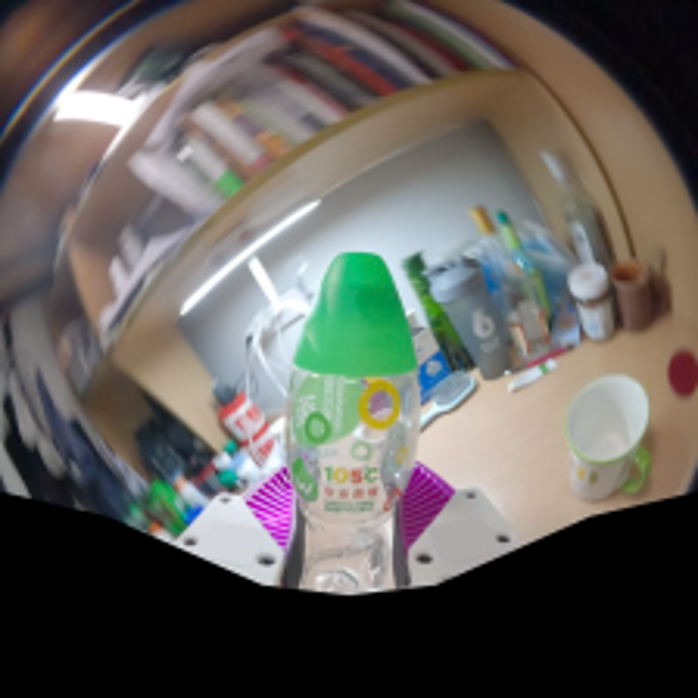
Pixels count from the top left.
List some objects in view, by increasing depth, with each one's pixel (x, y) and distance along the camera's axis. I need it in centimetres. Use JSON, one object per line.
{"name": "book", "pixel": [194, 151], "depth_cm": 30.3}
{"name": "gray shaker bottle", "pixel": [462, 294], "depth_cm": 38.2}
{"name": "white hairbrush", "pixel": [453, 391], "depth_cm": 45.2}

